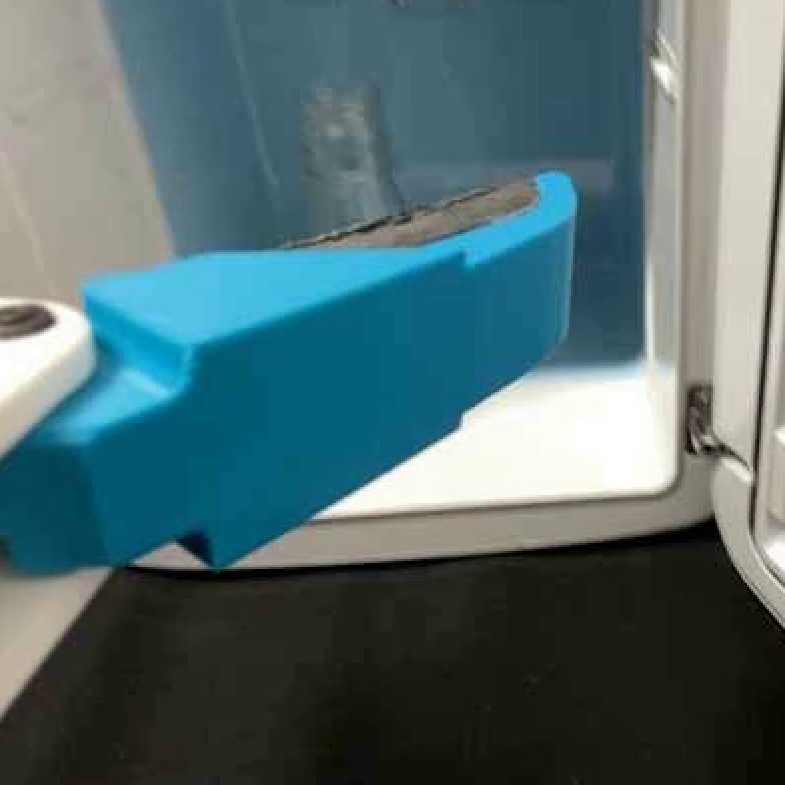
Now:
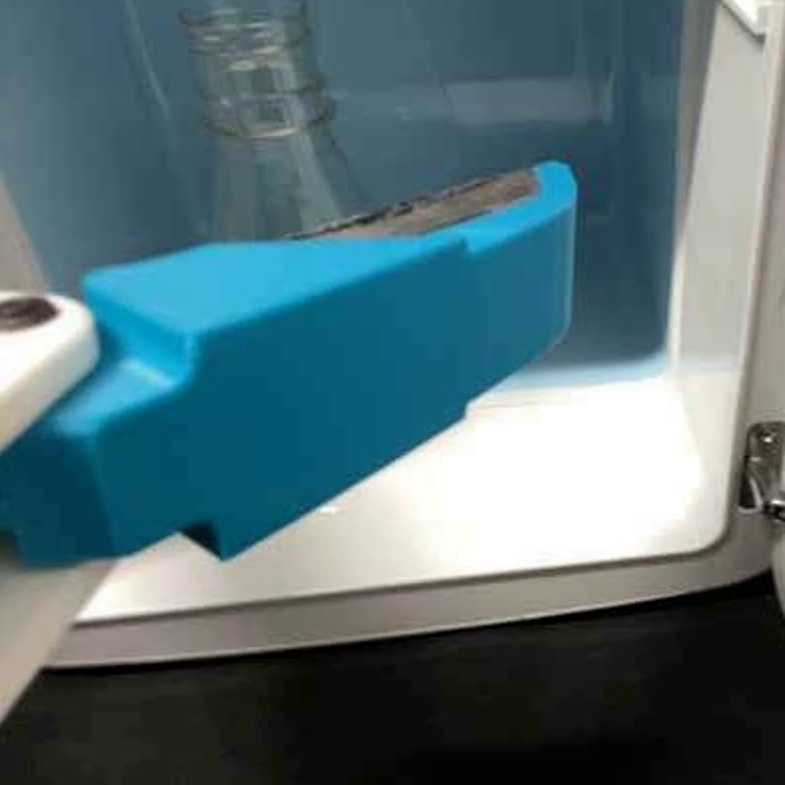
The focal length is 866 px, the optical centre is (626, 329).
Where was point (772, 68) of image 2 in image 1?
[679, 119]
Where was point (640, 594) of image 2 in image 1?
[611, 530]
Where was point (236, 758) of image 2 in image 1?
[297, 640]
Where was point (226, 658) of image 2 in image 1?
[293, 575]
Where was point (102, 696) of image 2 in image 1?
[200, 599]
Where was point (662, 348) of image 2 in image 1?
[644, 354]
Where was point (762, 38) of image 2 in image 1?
[673, 102]
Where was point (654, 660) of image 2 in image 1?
[621, 581]
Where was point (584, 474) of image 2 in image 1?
[572, 442]
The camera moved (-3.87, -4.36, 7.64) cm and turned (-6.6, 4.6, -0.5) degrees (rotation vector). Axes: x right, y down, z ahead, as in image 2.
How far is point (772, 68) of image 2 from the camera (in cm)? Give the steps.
Match in image 1: (679, 119)
Lens distortion: small
Without the rotation = (679, 119) rotated by (6.6, -4.6, 0.5) degrees = (612, 10)
Disparity in x = 612 - 772 = -160 px
Pixels from centre = 612 - 626 = -14 px
Depth = (focal length * move right - pixels from centre * move ahead) / disparity = (866 * (-3.87) - (-14) * 7.64) / (-160) = (-3351.42 - (-106.96)) / (-160) = -3244.46 / (-160) = 20.3 cm
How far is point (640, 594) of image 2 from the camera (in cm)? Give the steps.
Match in image 1: (611, 530)
Lens distortion: small
Without the rotation = (611, 530) rotated by (6.6, -4.6, 0.5) degrees = (541, 427)
Disparity in y = 427 - 594 = -167 px
Pixels from centre = 427 - 329 = 98 px
Depth = (focal length * move down - pixels from centre * move ahead) / disparity = (866 * (-4.36) - 98 * 7.64) / (-167) = (-3775.76 - 748.72) / (-167) = -4524.48 / (-167) = 27.1 cm
